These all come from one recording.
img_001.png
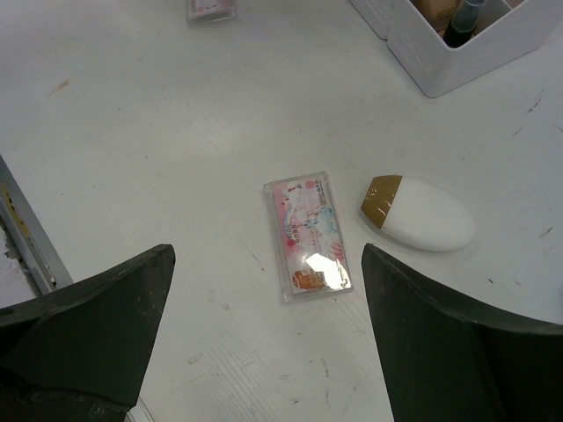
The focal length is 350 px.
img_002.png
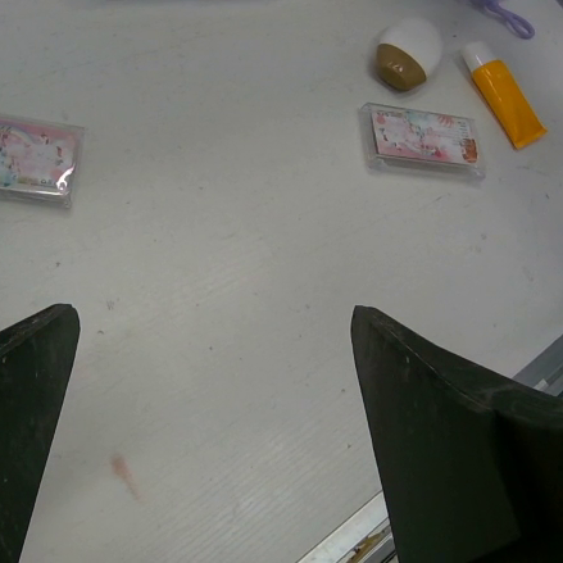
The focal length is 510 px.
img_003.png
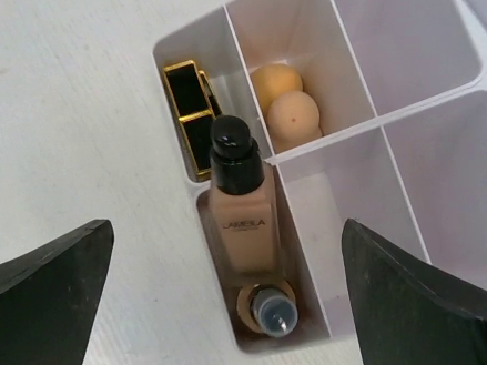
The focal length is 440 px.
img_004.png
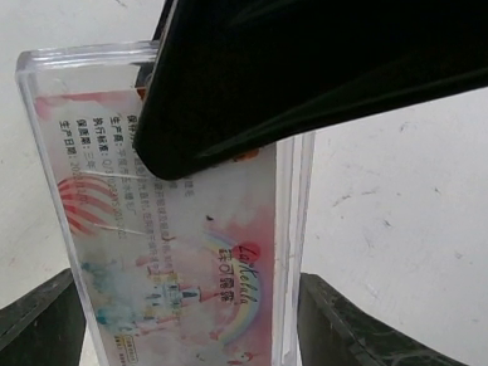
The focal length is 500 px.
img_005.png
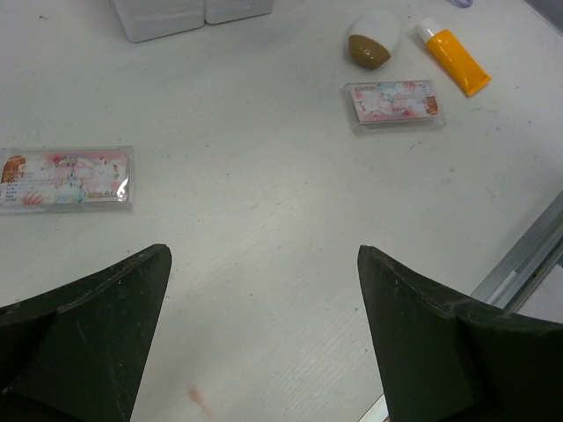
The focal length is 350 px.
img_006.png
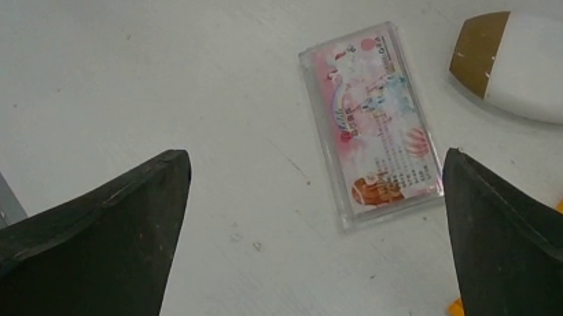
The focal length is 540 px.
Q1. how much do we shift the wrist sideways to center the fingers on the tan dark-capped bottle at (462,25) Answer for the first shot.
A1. 16 cm right or so.

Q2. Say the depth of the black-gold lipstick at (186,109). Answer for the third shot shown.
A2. Roughly 27 cm.

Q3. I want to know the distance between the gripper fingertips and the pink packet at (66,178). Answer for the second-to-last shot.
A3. Roughly 25 cm.

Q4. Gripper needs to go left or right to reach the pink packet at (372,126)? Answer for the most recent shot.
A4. Right.

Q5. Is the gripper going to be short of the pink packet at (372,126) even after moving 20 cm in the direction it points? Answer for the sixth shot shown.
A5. No

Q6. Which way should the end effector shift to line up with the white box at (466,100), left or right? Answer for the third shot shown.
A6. The answer is right.

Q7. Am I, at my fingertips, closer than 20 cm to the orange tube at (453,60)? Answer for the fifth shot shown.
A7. No

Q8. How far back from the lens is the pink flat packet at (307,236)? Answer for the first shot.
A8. Estimated at 32 cm.

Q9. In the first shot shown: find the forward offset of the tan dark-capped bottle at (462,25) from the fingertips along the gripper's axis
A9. Estimated 23 cm.

